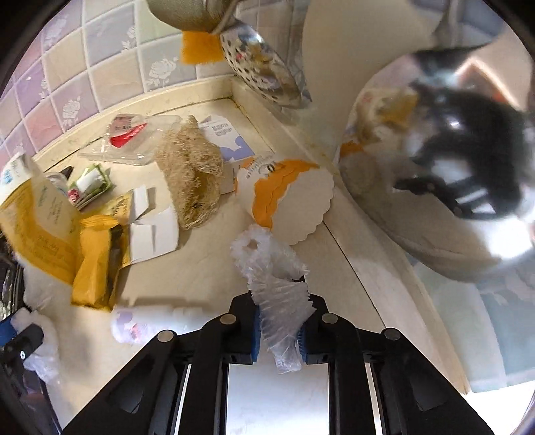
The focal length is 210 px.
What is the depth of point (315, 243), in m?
0.148
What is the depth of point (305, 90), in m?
0.117
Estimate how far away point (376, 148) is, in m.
0.073
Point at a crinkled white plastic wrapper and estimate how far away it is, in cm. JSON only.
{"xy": [270, 265], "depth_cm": 10.1}
